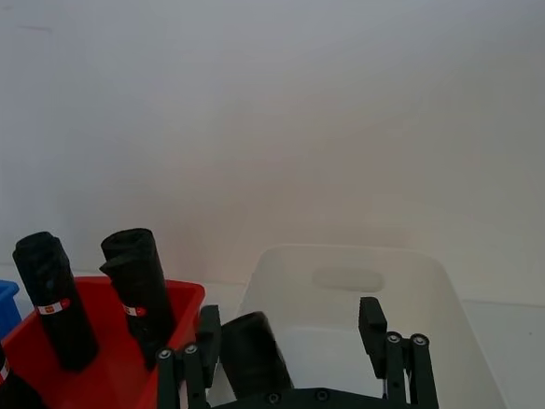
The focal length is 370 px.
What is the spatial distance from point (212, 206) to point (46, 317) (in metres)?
0.22

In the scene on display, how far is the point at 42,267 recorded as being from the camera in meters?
0.35

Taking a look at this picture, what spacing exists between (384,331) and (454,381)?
22.1 cm

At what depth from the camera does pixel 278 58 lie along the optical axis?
392 millimetres

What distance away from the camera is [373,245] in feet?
1.55

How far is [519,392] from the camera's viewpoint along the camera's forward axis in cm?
36.0

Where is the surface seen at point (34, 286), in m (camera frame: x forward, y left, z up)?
(0.357, 0.228, -0.078)

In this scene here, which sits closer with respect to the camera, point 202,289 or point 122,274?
point 122,274

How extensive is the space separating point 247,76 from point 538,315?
0.46 meters

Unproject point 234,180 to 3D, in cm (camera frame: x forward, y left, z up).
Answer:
(46.9, 4.8, 3.0)

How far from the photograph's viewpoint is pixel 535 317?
44.9 centimetres

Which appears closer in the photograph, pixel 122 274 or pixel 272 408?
pixel 272 408

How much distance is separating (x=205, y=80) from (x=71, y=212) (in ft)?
0.96

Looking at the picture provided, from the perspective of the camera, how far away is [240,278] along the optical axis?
543mm

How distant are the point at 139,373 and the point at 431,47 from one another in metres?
0.46

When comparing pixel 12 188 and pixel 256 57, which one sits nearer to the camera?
pixel 256 57

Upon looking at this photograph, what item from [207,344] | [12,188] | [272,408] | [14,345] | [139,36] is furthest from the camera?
[12,188]

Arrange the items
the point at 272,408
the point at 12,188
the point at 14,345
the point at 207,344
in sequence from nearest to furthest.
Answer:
the point at 272,408
the point at 207,344
the point at 14,345
the point at 12,188

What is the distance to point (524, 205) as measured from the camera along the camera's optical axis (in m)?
0.41

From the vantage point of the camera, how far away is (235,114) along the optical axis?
0.43m

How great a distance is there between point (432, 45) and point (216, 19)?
223 mm

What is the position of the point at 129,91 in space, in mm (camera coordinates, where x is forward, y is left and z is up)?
(443, 172, 136)

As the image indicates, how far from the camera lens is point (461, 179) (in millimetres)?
410
